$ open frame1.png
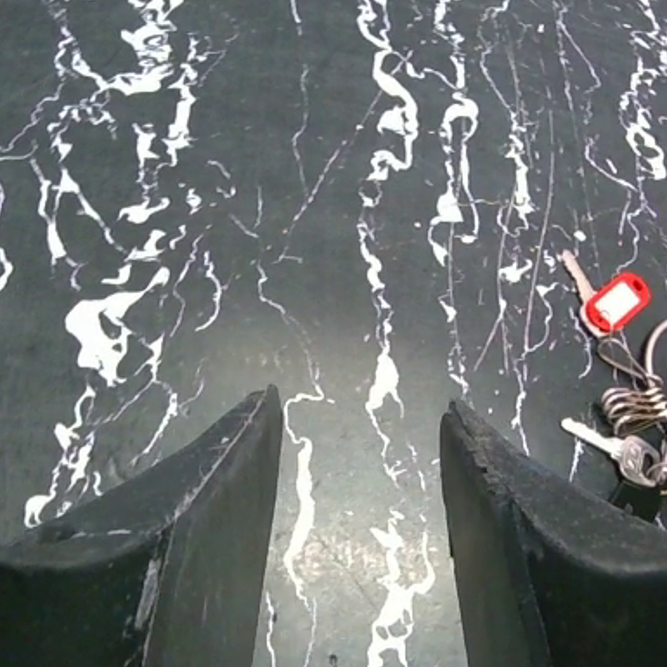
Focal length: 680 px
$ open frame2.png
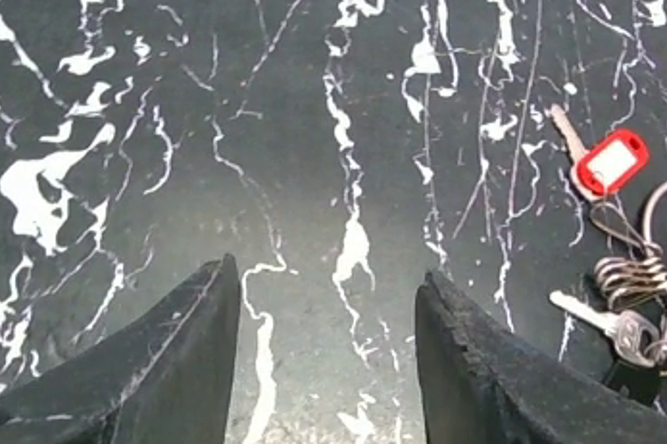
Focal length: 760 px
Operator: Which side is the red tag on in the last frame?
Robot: Right
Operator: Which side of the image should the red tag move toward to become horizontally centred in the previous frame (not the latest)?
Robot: Left
